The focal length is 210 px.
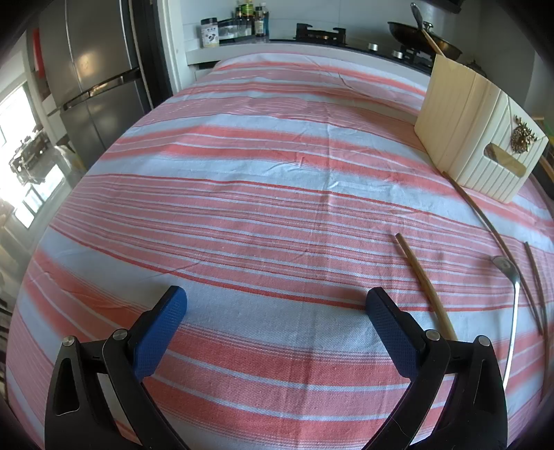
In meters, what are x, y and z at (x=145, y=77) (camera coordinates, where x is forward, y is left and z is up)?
(0.480, 0.437, 0.513)

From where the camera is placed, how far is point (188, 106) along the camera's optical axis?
26.2 centimetres

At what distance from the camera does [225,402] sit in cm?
7.6

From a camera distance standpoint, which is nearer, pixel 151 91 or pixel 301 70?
pixel 301 70

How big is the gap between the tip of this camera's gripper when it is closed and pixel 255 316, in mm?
30

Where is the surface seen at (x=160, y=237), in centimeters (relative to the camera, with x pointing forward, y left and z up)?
(13.2, 7.9, -0.5)

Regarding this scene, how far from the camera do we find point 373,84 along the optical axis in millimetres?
353

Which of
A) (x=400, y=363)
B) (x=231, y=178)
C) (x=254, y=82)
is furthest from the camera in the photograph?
(x=254, y=82)

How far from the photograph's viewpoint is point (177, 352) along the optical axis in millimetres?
91

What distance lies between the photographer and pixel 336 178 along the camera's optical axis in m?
0.16

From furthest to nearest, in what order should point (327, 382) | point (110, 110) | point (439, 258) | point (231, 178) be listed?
1. point (110, 110)
2. point (231, 178)
3. point (439, 258)
4. point (327, 382)

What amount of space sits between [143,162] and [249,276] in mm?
167

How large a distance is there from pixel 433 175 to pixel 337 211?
133 mm

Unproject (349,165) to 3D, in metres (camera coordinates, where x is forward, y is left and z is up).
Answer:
(0.173, -0.065, 0.056)

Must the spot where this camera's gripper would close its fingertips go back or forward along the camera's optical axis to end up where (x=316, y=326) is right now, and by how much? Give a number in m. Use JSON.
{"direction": "back", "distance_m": 0.030}

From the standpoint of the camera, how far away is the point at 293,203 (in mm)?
148

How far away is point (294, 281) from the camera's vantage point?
116mm

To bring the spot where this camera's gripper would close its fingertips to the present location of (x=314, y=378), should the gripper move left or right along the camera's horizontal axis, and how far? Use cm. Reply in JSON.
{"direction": "right", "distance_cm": 1.9}

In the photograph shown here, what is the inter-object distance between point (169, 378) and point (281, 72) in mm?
496

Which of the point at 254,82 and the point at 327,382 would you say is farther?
the point at 254,82

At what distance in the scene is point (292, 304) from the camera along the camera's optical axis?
108 mm

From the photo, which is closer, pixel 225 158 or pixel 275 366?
pixel 275 366

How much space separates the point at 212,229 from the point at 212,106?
0.21 m

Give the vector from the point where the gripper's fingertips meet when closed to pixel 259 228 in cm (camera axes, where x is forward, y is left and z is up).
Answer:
(0.5, 1.0, 3.5)

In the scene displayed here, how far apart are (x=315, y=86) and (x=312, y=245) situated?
314mm

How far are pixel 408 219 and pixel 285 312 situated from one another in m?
0.11

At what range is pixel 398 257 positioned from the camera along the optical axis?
12.3 centimetres
